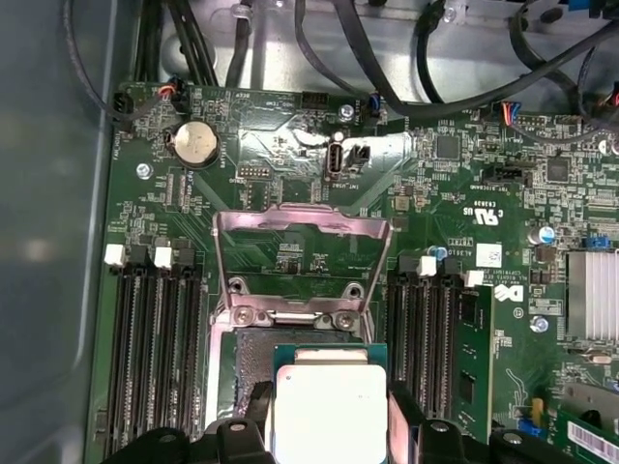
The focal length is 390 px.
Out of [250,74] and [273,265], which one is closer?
[273,265]

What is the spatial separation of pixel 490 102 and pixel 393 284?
0.335ft

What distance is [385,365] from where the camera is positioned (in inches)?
6.09

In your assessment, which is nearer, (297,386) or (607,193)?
(297,386)

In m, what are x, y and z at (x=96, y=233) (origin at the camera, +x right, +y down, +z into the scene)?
(-0.097, -0.002, 0.174)

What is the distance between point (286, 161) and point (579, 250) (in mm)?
152

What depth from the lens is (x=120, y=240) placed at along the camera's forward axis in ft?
0.587

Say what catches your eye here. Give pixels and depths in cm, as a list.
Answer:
- chip [329, 411]: 14.8 cm

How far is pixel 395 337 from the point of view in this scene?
18.2 centimetres

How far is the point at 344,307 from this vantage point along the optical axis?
0.181m

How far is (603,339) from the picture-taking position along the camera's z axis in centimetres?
18.9

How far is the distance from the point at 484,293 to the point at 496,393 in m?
0.062

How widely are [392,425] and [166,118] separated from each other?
0.168 m

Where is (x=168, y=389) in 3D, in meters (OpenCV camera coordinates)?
(-0.064, 0.069, 0.174)

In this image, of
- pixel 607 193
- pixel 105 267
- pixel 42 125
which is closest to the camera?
pixel 42 125

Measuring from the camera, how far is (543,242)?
185 mm

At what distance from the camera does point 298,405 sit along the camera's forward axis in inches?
5.82

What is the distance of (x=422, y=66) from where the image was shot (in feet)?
0.651
